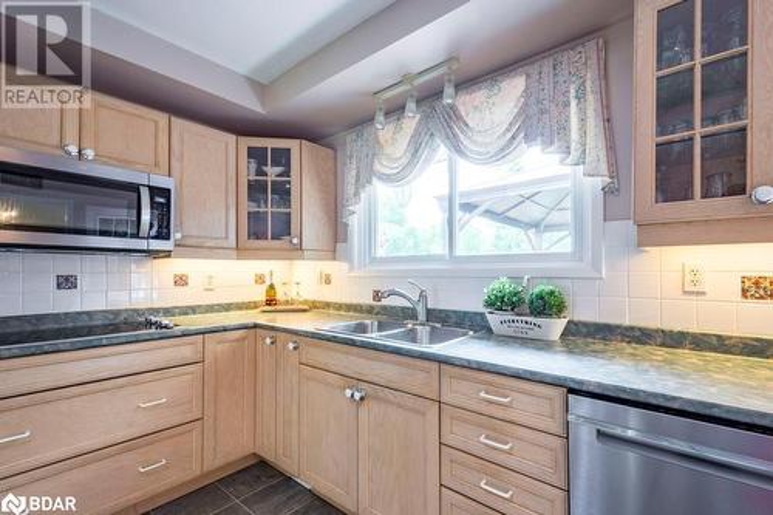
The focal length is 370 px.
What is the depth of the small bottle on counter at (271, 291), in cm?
276.0
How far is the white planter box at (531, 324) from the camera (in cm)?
156.1
